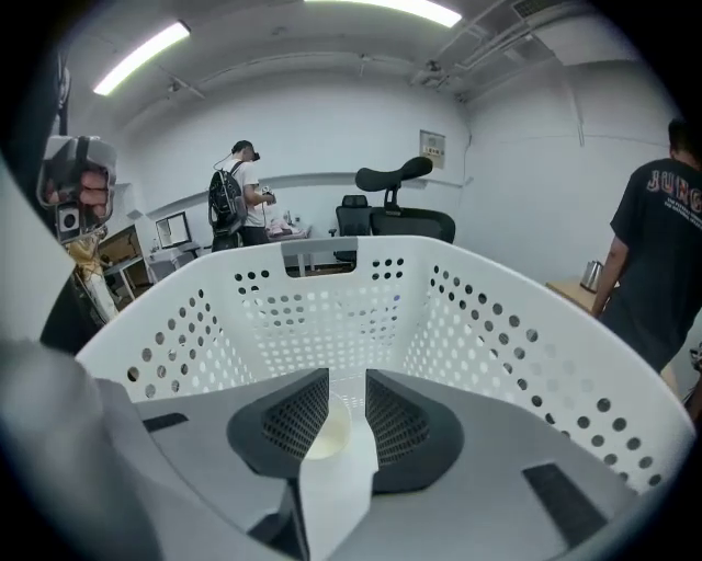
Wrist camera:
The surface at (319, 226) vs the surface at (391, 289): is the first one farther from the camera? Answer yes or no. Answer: Yes.
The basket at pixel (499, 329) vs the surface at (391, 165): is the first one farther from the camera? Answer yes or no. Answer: No.
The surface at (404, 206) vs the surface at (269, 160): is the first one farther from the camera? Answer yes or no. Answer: Yes.
